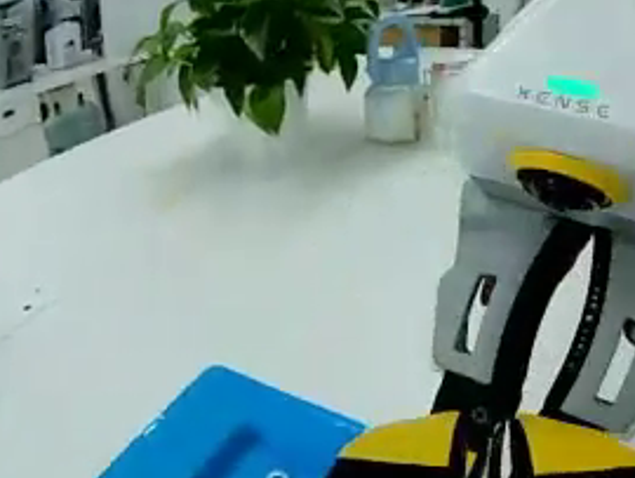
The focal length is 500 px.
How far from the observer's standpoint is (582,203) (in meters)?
0.095

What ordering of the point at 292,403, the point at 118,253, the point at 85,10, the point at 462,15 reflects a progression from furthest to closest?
the point at 85,10 > the point at 462,15 > the point at 118,253 > the point at 292,403

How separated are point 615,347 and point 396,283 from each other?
1.087ft

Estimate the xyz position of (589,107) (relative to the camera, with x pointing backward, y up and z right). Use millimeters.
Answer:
(-77, 24, 48)

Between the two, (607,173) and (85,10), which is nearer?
(607,173)

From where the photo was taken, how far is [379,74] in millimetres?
736

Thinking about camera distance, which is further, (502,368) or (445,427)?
(502,368)

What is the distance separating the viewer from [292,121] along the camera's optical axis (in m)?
0.760

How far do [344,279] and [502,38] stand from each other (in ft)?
1.275

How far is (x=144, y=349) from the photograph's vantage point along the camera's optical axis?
41.9cm

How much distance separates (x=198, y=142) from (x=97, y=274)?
0.445m

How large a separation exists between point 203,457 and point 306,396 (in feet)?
0.300

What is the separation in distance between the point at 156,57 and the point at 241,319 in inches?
17.38

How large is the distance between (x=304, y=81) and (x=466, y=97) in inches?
24.94

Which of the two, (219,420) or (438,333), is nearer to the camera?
(438,333)

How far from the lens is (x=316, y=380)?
0.362 meters

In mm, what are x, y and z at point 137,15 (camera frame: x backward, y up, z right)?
(-2899, 1349, -1291)

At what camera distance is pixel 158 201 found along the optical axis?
0.704 meters

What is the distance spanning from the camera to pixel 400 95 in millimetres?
732

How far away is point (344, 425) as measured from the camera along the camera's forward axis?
0.839 ft

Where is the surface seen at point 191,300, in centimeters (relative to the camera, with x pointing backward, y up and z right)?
(-47.6, -6.0, -12.6)

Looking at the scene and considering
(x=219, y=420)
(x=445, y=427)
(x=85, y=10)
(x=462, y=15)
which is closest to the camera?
(x=445, y=427)

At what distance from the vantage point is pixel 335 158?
29.70 inches
